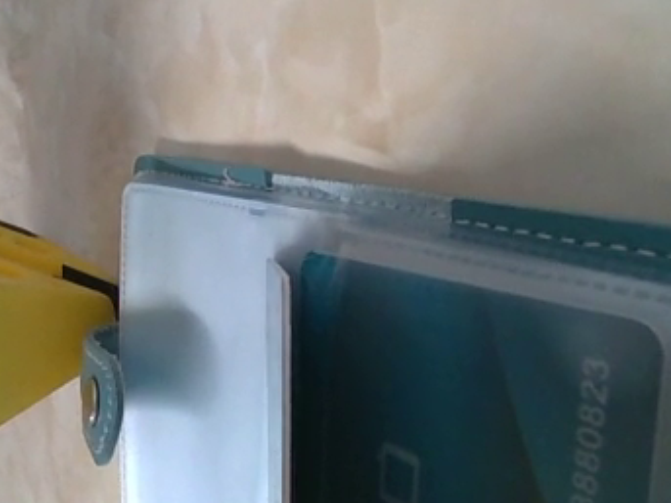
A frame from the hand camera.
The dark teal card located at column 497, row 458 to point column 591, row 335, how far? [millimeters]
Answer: The distance is about 18 millimeters.
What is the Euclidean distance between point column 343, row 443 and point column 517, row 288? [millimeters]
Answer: About 35 millimeters apart.
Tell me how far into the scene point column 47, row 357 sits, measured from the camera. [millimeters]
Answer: Close to 168 millimeters.
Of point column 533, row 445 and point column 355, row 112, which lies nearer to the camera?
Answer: Point column 533, row 445 is nearer the lens.
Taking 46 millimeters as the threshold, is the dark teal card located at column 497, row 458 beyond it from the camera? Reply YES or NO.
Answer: YES.
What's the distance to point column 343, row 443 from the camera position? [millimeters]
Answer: 100 millimeters, roughly.
